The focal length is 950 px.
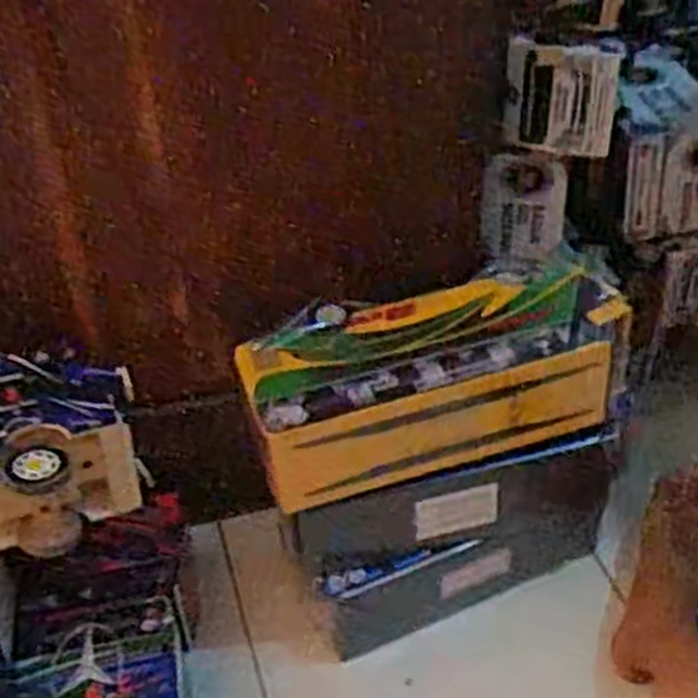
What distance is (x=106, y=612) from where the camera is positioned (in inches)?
35.55

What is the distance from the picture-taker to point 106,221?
874mm

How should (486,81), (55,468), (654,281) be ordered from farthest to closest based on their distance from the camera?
(654,281), (486,81), (55,468)

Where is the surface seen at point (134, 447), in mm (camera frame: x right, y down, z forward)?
(-194, 90, 881)

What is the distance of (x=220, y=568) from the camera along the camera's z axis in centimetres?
92.6

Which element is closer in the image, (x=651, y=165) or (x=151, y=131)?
(x=151, y=131)

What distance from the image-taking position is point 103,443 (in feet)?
2.765

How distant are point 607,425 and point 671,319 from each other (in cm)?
25.9

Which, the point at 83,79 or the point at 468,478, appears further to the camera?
the point at 468,478

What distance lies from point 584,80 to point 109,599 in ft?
2.223

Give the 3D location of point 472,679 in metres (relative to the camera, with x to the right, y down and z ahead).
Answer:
(0.131, 0.349, 0.981)

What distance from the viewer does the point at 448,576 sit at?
949 mm

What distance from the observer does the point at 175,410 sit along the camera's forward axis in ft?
3.096

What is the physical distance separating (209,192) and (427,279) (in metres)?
0.263

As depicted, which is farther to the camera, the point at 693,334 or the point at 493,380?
the point at 693,334

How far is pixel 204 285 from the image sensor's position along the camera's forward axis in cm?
97.2

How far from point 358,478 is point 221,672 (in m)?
0.239

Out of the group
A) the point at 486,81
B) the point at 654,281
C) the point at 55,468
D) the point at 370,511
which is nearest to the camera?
the point at 55,468

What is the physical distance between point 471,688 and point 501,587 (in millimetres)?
113

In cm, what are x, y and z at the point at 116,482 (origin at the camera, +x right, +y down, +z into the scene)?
(-20.8, 12.1, 87.4)

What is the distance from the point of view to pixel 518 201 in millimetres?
1025

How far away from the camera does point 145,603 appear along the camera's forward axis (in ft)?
2.928

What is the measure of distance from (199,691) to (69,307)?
37.4 centimetres
